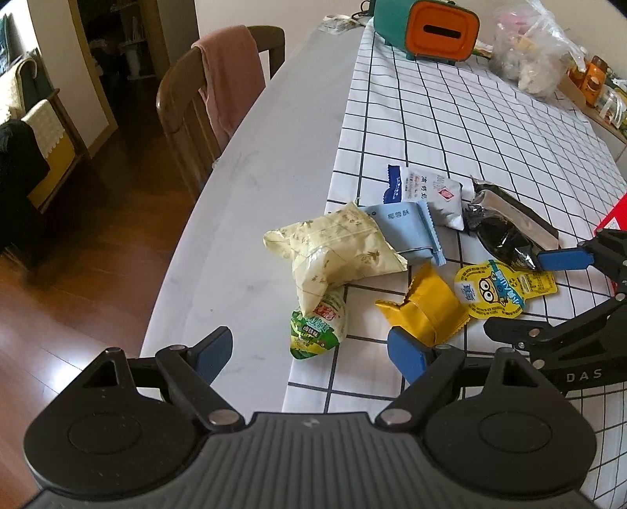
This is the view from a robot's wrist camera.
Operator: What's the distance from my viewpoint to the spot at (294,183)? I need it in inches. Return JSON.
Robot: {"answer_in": 10.4}
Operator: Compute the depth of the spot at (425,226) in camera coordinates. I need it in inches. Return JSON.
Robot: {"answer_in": 8.2}
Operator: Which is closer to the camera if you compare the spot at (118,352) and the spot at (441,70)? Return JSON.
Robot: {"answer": "spot at (118,352)"}
